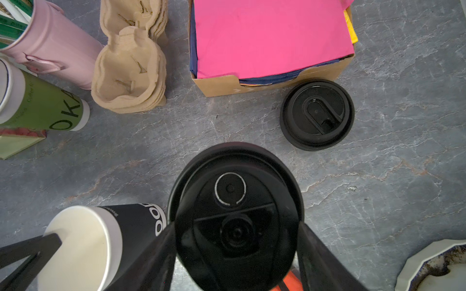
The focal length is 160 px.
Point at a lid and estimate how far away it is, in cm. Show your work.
Pixel: (318, 107)
Edge pixels: (308, 82), (325, 148)
Apparent span = √((325 − 308)² + (148 − 82)²) = 68 px
True span ≈ 8.2 cm
Depth = focal length × true span ÷ apparent span = 160 × 8.2 ÷ 68 = 19.3 cm
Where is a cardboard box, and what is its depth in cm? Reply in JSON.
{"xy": [219, 86], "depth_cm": 24.0}
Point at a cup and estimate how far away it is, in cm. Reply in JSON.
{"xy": [105, 235], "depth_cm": 15.9}
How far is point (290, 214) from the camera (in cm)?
9.0
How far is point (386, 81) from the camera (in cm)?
23.7
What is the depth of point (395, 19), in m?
0.25
